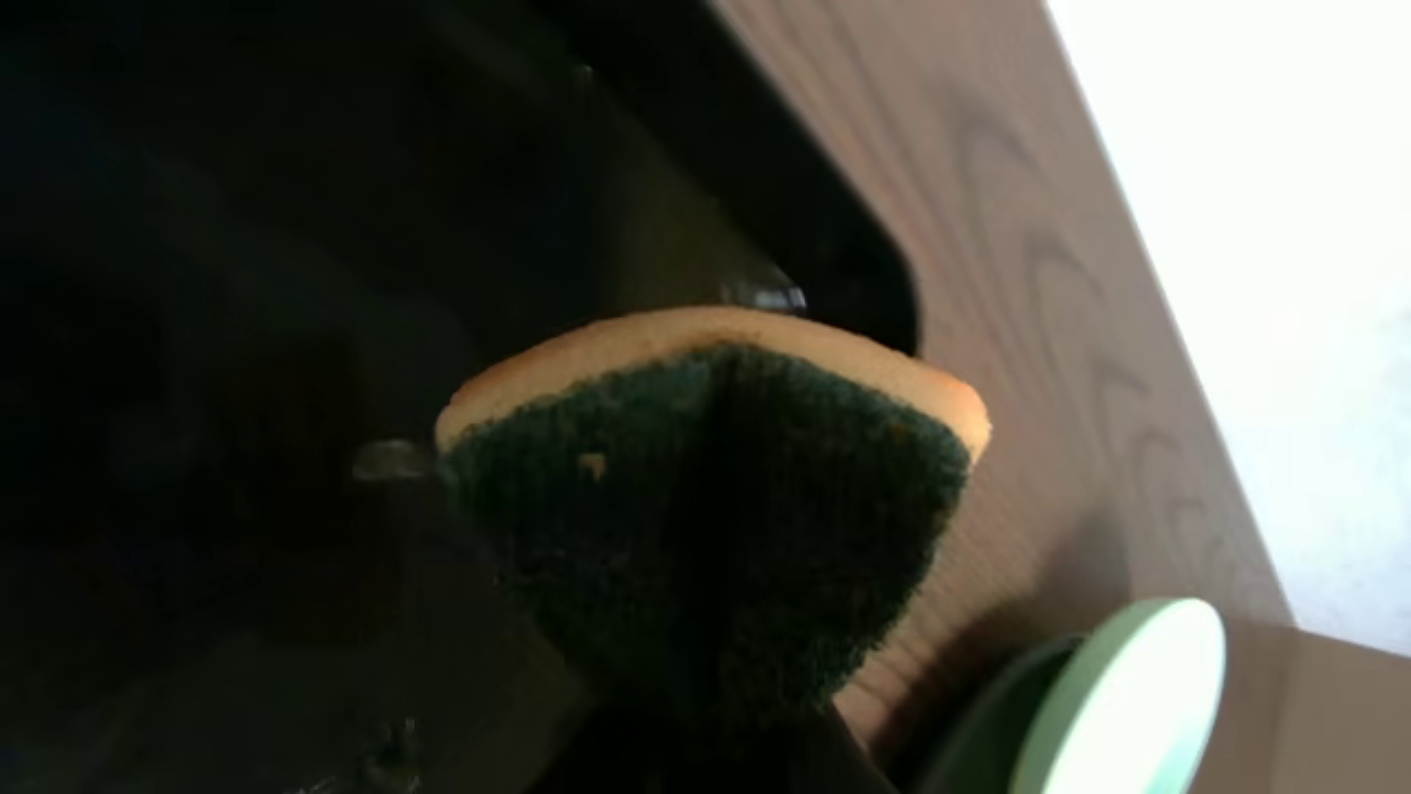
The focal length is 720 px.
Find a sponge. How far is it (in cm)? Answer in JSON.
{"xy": [708, 459], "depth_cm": 6.8}
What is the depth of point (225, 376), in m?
0.124
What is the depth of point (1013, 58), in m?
0.313
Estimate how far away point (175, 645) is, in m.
0.122
